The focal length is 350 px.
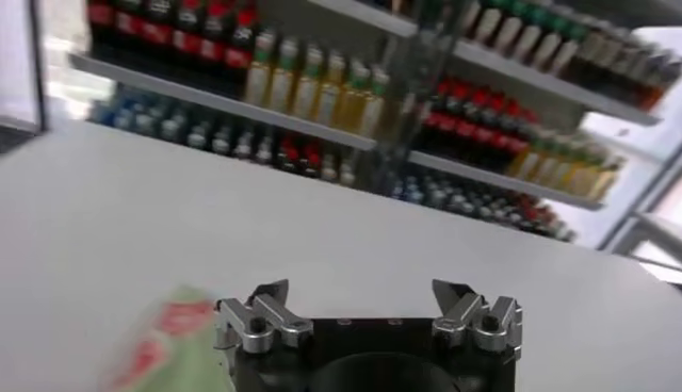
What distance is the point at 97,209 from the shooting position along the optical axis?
1.259ft

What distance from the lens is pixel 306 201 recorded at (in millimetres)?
543

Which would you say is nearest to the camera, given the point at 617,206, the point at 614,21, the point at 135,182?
the point at 135,182

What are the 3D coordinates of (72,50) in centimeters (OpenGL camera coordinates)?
(-72.5, 40.8, -94.1)

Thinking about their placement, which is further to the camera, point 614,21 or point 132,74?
point 614,21

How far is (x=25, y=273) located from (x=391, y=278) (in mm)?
370

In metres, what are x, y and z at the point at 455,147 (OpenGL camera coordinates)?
(0.399, 0.189, -1.224)

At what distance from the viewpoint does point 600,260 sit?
0.73 m

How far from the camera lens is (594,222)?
6.319ft

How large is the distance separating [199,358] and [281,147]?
0.97 m

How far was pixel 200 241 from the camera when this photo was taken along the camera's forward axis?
1.296ft

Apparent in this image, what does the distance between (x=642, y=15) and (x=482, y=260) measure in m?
1.50

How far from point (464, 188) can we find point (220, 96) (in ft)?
3.31

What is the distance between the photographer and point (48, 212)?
1.172 feet

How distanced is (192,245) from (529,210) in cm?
143.3

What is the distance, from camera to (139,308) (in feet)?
0.99

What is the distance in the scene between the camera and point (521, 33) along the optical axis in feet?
3.59

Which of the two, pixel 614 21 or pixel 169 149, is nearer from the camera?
pixel 169 149

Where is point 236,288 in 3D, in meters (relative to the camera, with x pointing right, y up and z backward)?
(-0.106, -0.087, -0.355)

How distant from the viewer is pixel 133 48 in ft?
3.14

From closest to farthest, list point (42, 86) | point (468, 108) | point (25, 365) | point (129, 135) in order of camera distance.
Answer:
point (25, 365) < point (129, 135) < point (42, 86) < point (468, 108)

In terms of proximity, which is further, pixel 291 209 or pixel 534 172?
pixel 534 172

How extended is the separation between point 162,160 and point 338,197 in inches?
10.73
